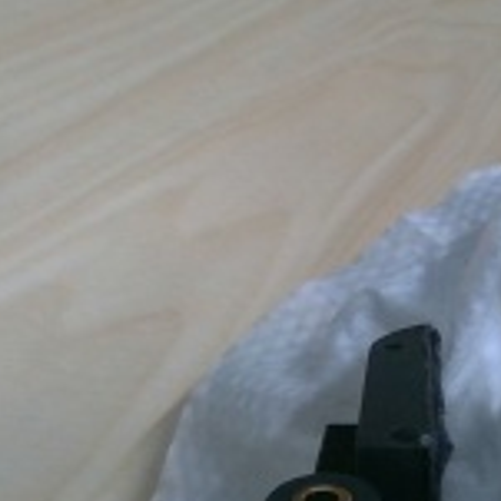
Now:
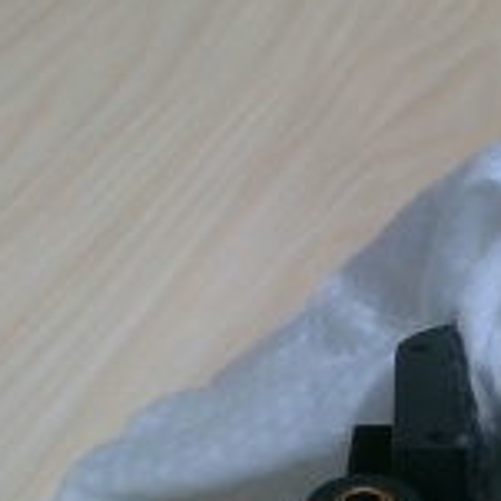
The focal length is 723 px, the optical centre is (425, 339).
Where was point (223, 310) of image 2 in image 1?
[259, 77]
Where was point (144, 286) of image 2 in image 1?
[185, 34]
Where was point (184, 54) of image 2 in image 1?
out of view
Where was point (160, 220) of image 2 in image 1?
out of view
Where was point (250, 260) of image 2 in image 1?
[292, 50]
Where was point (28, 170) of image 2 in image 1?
out of view
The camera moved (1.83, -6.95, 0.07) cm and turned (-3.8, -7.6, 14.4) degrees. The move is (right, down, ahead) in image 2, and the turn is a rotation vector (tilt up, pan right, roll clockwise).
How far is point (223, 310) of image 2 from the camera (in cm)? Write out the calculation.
Match in image 1: (259, 77)
Lens distortion: small
With the camera's turn undone = (259, 77) rotated by (3.8, 7.6, -14.4) degrees = (289, 68)
Parallax in y = 68 - 310 = -242 px
Pixels from centre = 68 - 339 = -271 px
Depth = (focal length * move down - pixels from centre * move ahead) / parallax = (723 * (-6.95) - (-271) * 0.07) / (-242) = (-5024.85 - (-18.97)) / (-242) = -5005.88 / (-242) = 20.7 cm
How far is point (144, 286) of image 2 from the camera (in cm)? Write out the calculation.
Match in image 1: (185, 34)
Lens distortion: small
With the camera's turn undone = (185, 34) rotated by (3.8, 7.6, -14.4) degrees = (209, 48)
Parallax in y = 48 - 286 = -238 px
Pixels from centre = 48 - 339 = -291 px
Depth = (focal length * move down - pixels from centre * move ahead) / parallax = (723 * (-6.95) - (-291) * 0.07) / (-238) = (-5024.85 - (-20.37)) / (-238) = -5004.48 / (-238) = 21.0 cm
